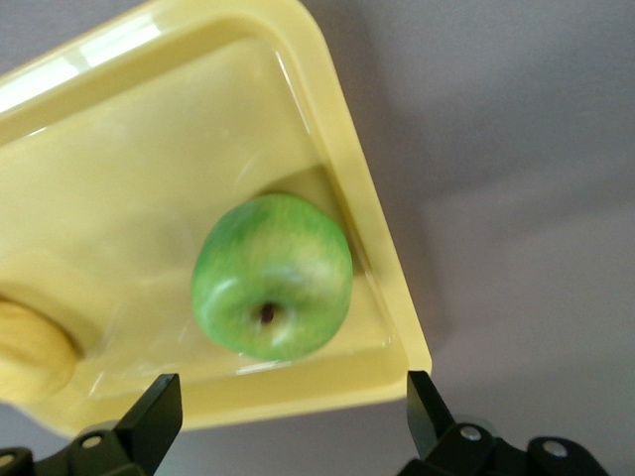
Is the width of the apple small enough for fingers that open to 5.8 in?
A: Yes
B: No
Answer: A
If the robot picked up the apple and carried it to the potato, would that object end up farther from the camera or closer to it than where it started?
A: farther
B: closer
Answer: A
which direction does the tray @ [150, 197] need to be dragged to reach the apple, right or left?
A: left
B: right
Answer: B
